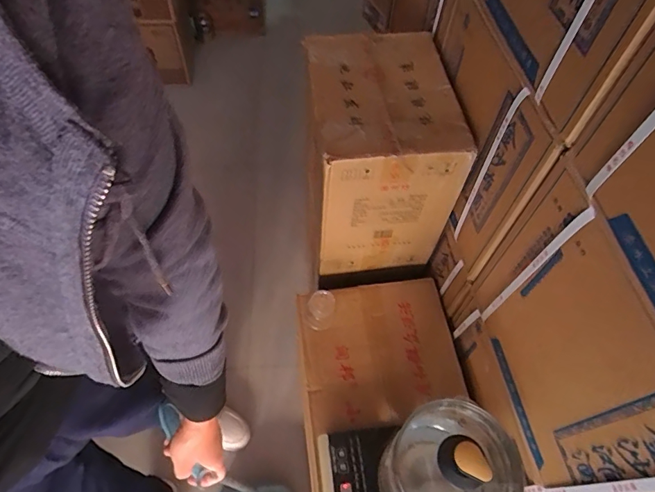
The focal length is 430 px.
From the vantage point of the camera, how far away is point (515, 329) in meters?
0.601

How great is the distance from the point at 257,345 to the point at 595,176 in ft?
3.574

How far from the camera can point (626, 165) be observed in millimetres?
376

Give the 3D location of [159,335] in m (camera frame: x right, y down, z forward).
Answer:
(-0.149, 0.079, 0.381)

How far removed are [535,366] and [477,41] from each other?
46.2 centimetres

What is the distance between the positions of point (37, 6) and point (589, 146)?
0.455 meters

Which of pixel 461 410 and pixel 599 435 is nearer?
pixel 599 435

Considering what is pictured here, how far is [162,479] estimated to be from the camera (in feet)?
3.316

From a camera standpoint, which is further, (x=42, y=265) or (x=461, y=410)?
(x=461, y=410)

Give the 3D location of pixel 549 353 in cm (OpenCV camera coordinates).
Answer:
(27.8, 13.4, 53.8)

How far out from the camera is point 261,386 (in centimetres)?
124.6

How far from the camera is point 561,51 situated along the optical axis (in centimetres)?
45.1

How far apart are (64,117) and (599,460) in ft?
1.820

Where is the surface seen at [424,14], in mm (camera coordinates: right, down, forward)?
(193, -459, 850)

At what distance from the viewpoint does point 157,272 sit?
0.884 feet

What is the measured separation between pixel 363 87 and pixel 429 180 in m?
0.188

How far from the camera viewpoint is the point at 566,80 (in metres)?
0.435

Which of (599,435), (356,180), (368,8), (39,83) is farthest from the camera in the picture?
(368,8)

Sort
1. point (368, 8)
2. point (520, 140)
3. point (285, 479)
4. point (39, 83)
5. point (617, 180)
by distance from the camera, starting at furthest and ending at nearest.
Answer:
point (368, 8), point (285, 479), point (520, 140), point (617, 180), point (39, 83)

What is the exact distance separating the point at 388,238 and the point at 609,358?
1.396 feet

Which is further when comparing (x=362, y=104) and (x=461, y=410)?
(x=362, y=104)

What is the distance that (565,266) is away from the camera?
0.480 metres

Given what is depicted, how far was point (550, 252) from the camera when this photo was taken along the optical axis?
491 mm
